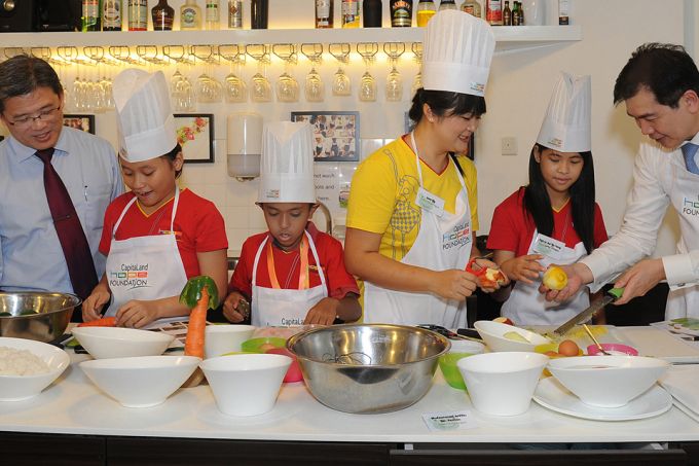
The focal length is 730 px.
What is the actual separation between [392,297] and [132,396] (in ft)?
3.81

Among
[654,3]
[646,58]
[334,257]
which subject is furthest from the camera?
[654,3]

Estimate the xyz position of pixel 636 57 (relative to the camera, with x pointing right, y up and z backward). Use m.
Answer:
(0.90, 0.55, -2.30)

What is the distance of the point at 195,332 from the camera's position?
1808 millimetres

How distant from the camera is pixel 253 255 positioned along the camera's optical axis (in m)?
2.75

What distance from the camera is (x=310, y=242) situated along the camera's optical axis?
8.88 feet

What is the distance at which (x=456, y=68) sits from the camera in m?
2.26

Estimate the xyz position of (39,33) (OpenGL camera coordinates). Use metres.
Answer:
(-1.70, 1.09, -4.01)

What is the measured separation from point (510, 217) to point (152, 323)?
1.38 m

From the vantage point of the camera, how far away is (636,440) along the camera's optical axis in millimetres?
1437

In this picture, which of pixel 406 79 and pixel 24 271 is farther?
pixel 406 79

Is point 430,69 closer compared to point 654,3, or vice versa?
point 430,69

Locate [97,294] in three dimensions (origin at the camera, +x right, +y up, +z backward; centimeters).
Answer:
(-83, -20, -241)

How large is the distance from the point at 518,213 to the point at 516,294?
1.02 feet

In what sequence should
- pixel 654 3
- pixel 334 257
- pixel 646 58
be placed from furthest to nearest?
1. pixel 654 3
2. pixel 334 257
3. pixel 646 58

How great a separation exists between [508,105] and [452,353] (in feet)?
8.80

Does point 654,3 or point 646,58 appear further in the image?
point 654,3

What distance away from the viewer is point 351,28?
3922 millimetres

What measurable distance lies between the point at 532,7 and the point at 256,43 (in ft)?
4.98

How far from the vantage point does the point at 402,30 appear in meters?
3.87

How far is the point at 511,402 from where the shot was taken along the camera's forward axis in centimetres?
153

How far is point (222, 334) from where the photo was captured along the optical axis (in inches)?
75.4

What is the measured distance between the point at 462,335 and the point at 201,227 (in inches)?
37.2
